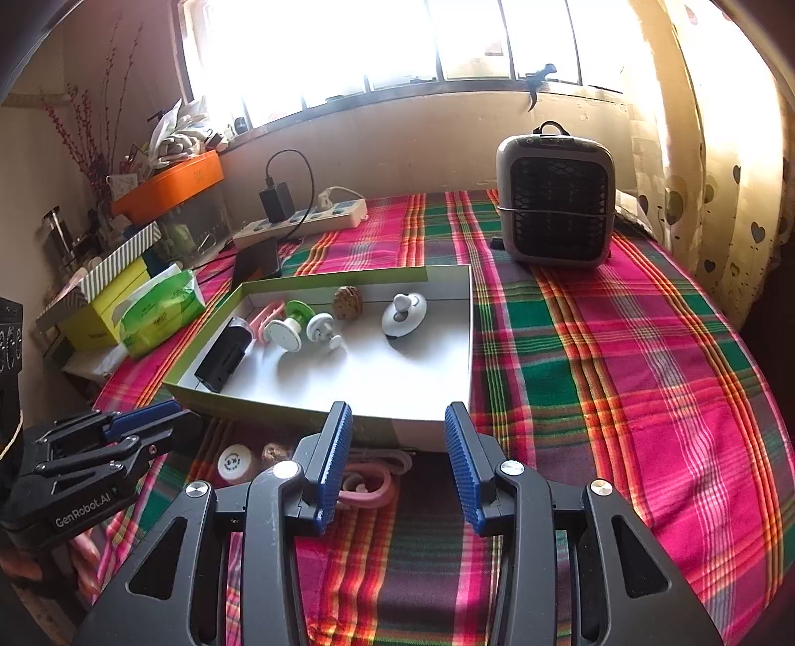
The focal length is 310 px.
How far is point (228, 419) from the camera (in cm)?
20.3
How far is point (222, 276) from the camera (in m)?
0.429
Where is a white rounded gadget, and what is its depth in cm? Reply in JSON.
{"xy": [285, 333], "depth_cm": 23.7}
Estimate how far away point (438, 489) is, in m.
0.149
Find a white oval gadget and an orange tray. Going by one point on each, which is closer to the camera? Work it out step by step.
White oval gadget: pixel (407, 310), depth ≈ 23.3 cm
Orange tray: pixel (189, 178), depth ≈ 44.2 cm
Comparison: 23.3 < 44.2
Closer to the camera: white oval gadget
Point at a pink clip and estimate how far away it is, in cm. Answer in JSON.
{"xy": [274, 310], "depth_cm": 27.8}
